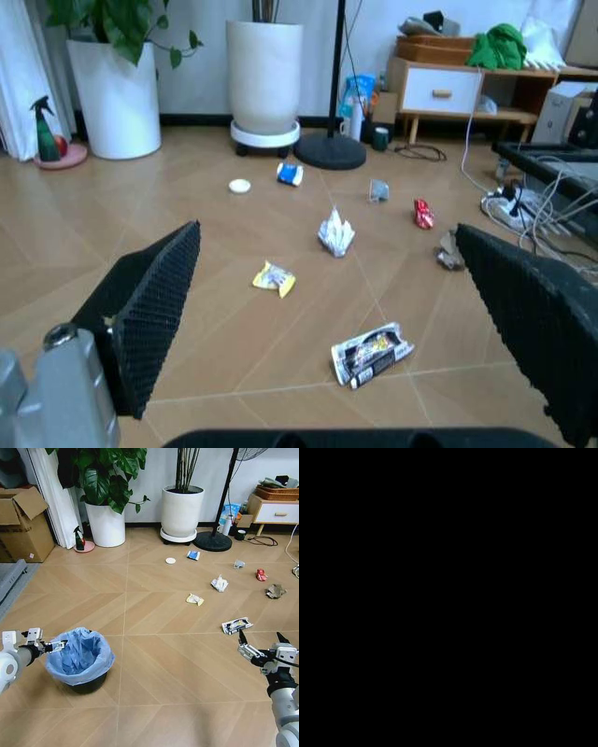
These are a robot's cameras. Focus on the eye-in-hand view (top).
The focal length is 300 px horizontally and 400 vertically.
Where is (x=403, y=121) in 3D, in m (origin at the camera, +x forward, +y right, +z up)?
(2.108, 0.754, 0.544)

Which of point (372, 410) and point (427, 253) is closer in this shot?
point (372, 410)

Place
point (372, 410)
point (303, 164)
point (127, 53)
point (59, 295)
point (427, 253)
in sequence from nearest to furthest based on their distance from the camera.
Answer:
point (372, 410)
point (59, 295)
point (427, 253)
point (127, 53)
point (303, 164)

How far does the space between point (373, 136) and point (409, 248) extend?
3.023ft

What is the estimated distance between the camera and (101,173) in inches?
54.53

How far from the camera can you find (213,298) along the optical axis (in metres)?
0.85

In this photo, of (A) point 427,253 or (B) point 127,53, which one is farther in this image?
(B) point 127,53

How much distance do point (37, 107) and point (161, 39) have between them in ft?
2.45

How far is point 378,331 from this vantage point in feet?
2.43

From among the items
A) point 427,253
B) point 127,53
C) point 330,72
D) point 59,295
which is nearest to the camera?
point 59,295

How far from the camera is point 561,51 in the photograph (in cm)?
214.9

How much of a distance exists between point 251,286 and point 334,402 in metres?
0.37

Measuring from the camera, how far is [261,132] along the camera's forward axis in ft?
5.13

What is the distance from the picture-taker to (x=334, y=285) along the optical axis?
917mm

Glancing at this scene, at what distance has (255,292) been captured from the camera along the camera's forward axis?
0.87 metres

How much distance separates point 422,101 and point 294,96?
2.724 ft

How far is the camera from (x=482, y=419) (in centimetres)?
63.0

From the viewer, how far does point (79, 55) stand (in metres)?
1.33

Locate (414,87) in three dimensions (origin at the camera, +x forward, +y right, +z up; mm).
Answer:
(1799, 713, 622)

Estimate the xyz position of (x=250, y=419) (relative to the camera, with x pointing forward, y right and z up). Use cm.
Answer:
(60.3, -9.3, -29.7)

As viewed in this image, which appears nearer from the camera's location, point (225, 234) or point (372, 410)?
point (372, 410)

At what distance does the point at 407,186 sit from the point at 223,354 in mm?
1121

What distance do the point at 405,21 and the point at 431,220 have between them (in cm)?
111.1
